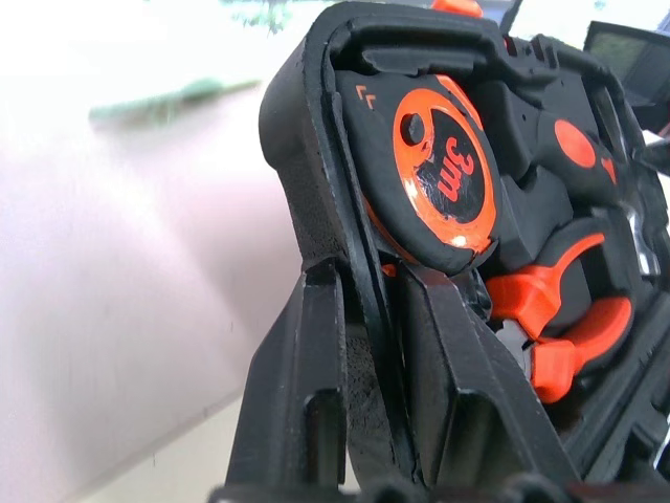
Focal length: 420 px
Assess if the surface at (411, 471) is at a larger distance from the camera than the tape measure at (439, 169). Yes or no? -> No.
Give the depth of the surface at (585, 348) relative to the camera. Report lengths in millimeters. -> 146 mm.
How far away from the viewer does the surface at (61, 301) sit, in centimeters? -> 18.2 cm.
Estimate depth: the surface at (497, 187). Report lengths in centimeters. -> 12.5 cm.
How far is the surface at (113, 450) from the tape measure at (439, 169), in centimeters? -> 14.6 cm.
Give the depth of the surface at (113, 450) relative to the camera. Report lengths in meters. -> 0.147 m.
